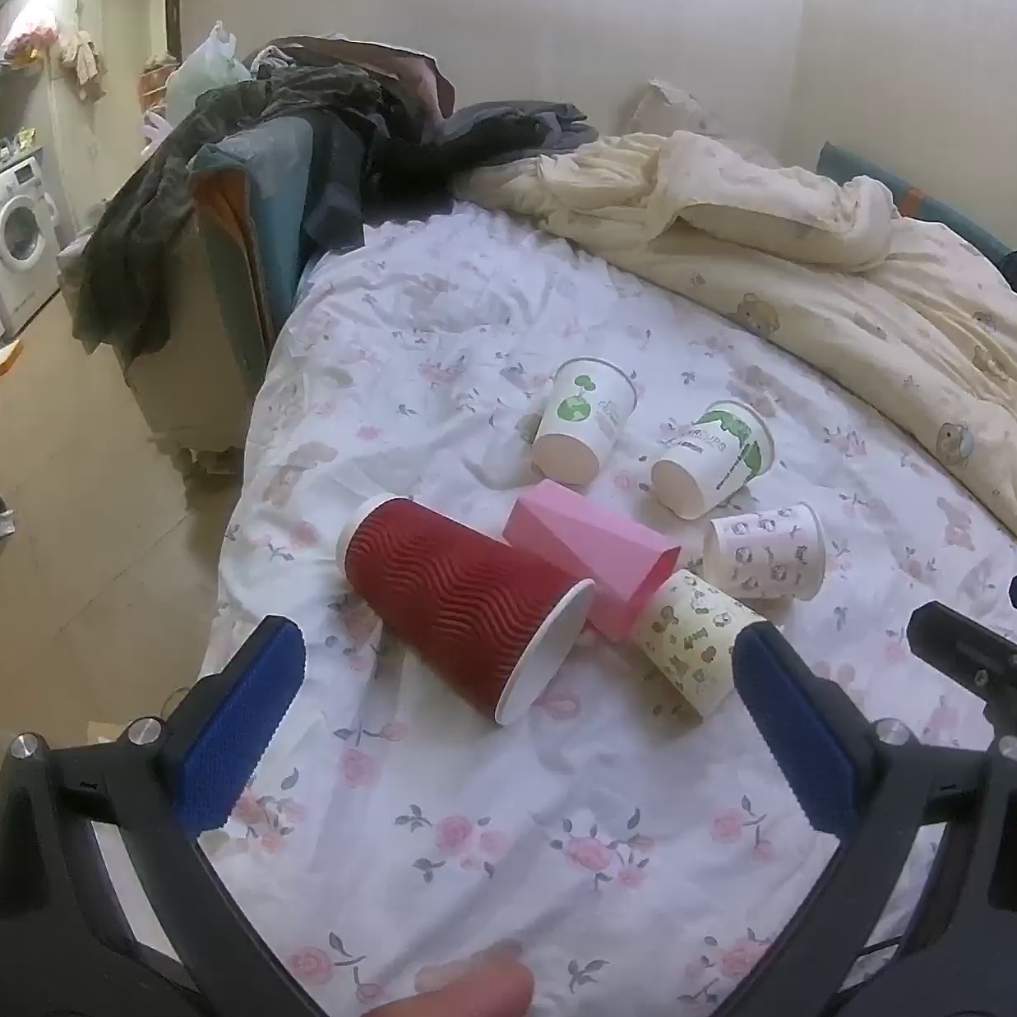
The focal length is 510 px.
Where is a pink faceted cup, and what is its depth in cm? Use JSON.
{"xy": [588, 555], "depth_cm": 27.5}
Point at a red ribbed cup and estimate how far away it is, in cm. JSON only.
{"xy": [466, 607], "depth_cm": 22.6}
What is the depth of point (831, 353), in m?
0.487
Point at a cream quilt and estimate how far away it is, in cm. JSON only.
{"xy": [884, 279], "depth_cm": 61.1}
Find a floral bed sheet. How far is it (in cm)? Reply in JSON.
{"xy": [432, 814], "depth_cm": 20.6}
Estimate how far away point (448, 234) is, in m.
0.686
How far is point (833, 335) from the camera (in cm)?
48.4
